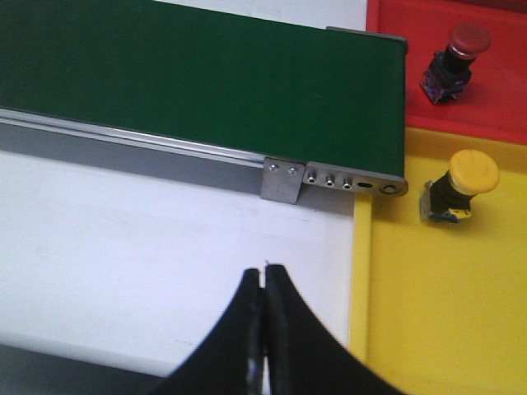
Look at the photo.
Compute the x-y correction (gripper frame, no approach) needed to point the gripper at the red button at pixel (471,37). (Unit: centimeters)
right: 18.9 centimeters, up: 6.9 centimeters
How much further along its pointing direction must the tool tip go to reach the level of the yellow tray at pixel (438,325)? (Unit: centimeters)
17.3 centimeters
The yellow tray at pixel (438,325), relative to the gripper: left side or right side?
right
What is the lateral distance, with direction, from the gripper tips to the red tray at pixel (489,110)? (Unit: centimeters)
right: 23.9 centimeters
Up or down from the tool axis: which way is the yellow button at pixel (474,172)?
down
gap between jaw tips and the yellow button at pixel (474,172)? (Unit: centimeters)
25.8 centimeters
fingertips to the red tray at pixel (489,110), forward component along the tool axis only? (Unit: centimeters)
34.3 centimeters
